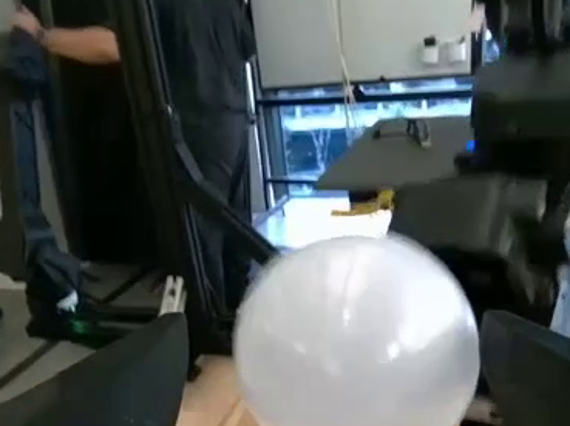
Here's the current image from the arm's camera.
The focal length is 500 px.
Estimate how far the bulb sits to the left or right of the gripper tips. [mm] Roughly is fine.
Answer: Right by 4 mm
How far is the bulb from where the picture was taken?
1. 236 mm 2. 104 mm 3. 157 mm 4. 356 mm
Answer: 2
